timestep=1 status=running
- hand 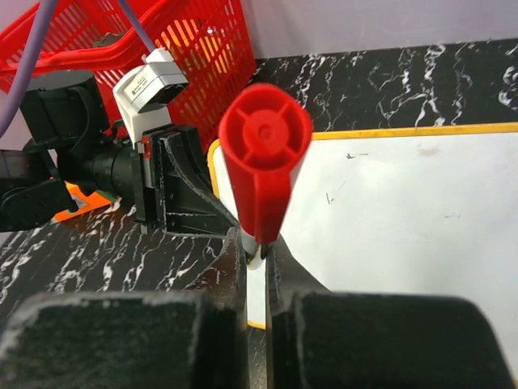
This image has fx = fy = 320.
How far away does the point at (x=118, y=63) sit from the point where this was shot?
It's roughly 14.7 inches from the lens.
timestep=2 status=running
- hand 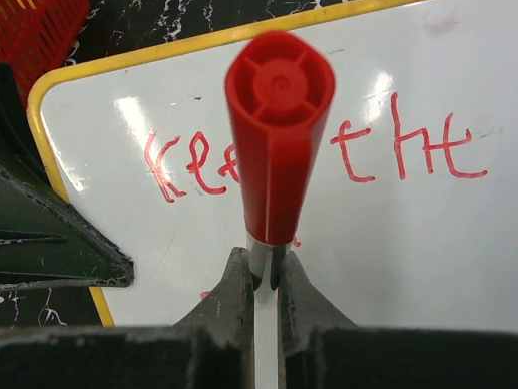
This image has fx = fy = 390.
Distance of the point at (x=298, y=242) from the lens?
Maybe 7.4 inches.
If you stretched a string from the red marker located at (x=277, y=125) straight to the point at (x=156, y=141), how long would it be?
About 5.4 inches.
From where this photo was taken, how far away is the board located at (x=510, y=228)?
7.0 inches from the camera.
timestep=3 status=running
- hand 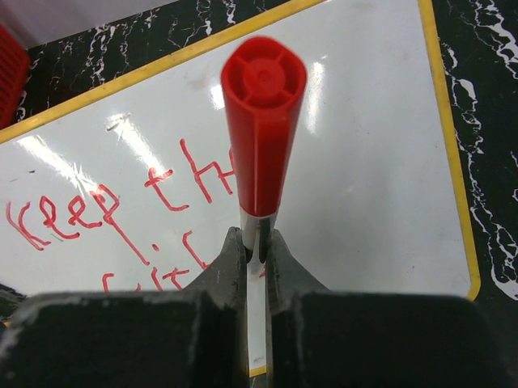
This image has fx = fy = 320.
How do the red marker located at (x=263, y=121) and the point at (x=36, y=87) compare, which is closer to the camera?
The red marker located at (x=263, y=121), I think.
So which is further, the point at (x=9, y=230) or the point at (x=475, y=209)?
Probably the point at (x=475, y=209).
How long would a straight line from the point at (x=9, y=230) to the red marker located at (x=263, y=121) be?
roughly 7.9 inches
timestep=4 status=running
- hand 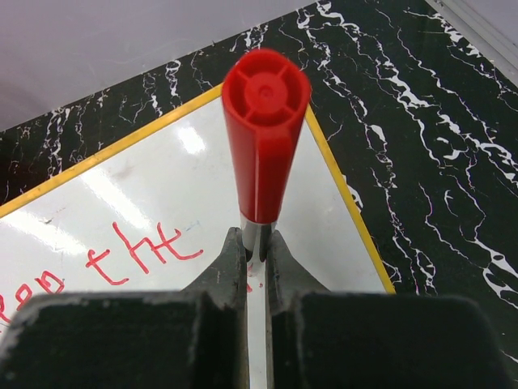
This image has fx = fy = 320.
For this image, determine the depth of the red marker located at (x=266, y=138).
2.1 inches from the camera.
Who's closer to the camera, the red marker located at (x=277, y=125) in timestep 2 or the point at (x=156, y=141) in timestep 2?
It looks like the red marker located at (x=277, y=125) in timestep 2 is nearer.
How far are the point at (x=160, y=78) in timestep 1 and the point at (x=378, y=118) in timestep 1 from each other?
My estimate is 13.7 inches.
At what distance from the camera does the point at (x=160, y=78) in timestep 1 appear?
Looks like 10.1 inches.
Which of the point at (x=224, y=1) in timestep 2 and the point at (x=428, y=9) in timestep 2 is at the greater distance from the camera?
The point at (x=224, y=1) in timestep 2, it's more distant.
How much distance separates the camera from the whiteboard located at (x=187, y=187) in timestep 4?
Roughly 7.6 inches.
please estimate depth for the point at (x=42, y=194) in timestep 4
It's 7.2 inches away.
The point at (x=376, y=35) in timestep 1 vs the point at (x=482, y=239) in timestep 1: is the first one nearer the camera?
Nope.
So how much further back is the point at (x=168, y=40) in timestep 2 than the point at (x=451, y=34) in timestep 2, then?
I'd say 12.5 inches.
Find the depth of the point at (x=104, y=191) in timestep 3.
I'd estimate 6.9 inches.
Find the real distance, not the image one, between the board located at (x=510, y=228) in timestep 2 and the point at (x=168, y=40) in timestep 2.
16.7 inches
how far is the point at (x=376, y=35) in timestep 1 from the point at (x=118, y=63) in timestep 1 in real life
About 17.3 inches, straight-line.
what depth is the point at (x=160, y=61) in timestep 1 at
Roughly 10.4 inches.
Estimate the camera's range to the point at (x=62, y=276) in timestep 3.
7.7 inches, roughly.
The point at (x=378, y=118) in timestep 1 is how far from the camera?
The point at (x=378, y=118) in timestep 1 sits about 19.1 inches away.
